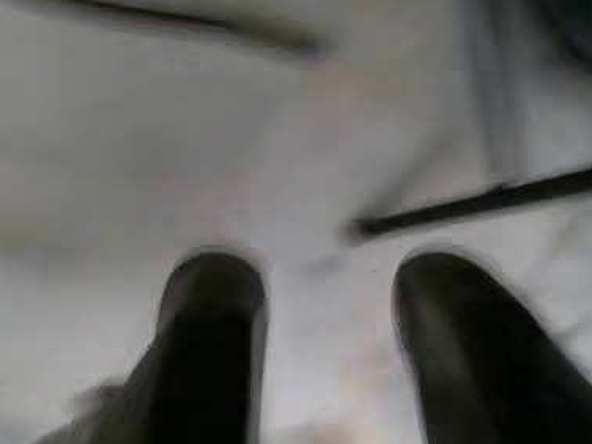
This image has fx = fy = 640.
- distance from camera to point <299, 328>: 25.1 in
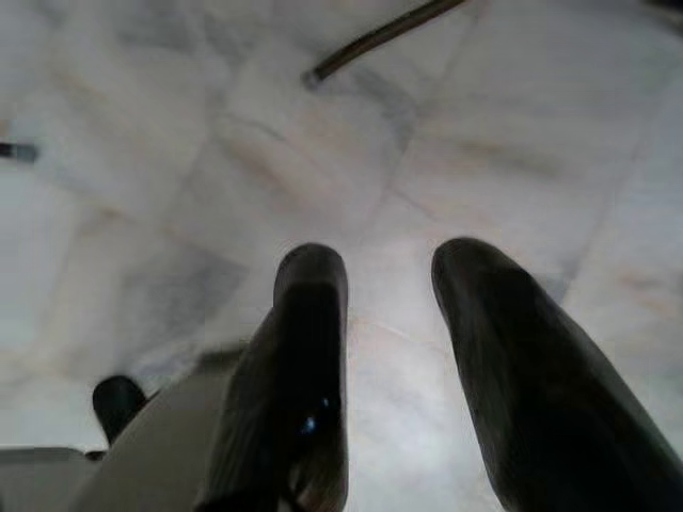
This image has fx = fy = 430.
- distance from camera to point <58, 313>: 23.9 in
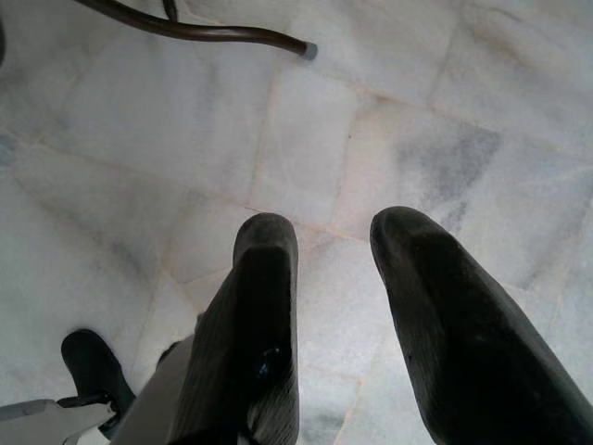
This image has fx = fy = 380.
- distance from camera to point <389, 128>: 24.8 in
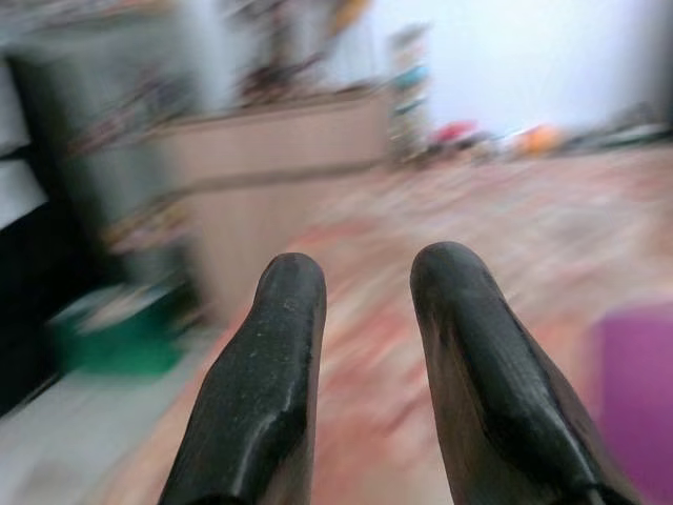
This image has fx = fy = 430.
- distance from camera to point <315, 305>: 3.2 in
